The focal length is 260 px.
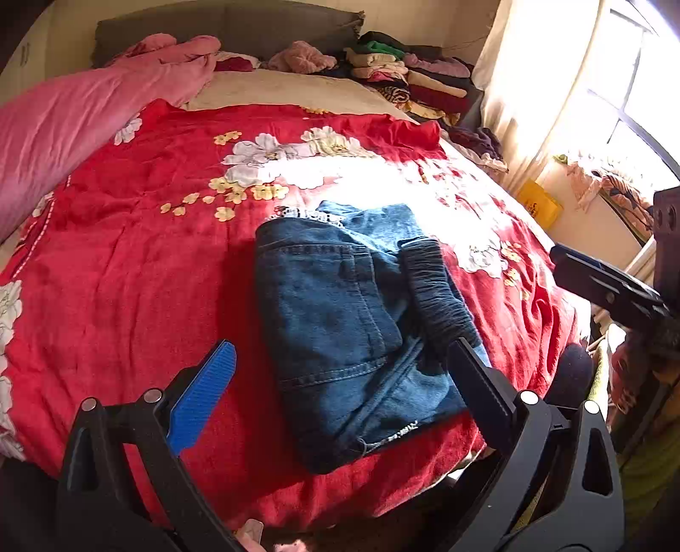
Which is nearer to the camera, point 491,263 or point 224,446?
point 224,446

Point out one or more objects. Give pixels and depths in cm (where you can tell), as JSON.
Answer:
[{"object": "curtained window", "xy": [595, 85]}, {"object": "red flowered blanket", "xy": [128, 263], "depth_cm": 19.0}]

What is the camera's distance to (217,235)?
0.786 ft

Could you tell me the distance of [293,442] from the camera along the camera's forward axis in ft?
0.489

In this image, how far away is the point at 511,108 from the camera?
1.346 m

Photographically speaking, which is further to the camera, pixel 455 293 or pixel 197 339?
pixel 455 293

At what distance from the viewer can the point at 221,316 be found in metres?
0.188

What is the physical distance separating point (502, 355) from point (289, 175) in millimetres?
338

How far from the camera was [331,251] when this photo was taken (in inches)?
7.77

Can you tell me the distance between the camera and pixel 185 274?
0.201m

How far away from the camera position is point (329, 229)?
21.4 cm

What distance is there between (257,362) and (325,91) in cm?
119.2

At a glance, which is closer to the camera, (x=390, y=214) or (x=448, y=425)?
(x=448, y=425)

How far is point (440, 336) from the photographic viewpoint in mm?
162

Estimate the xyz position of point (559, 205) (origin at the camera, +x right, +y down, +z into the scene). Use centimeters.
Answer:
(142.4, -42.8, 120.9)

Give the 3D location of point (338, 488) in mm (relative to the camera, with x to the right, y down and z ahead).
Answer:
(-1, 162, 146)

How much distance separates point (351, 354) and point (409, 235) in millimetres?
169

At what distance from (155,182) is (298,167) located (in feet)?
0.663
